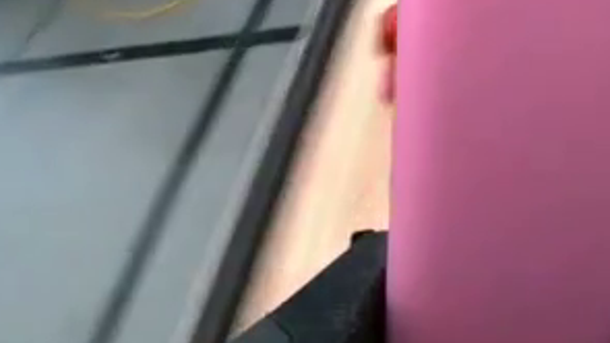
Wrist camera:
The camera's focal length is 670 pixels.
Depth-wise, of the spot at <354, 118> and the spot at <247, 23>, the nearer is the spot at <354, 118>.
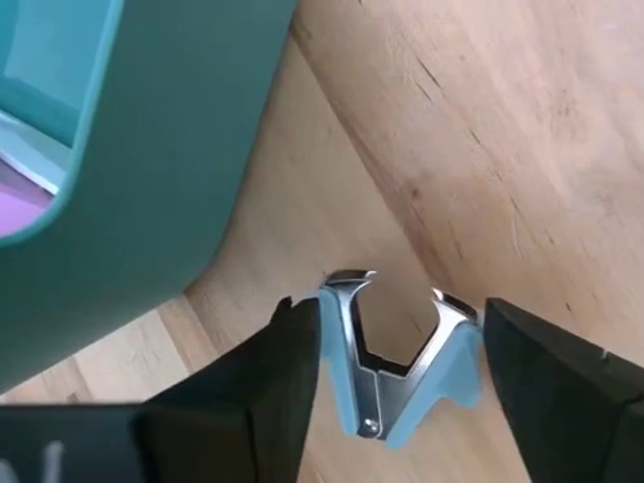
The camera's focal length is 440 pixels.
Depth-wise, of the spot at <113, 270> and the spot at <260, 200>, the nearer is the spot at <113, 270>.
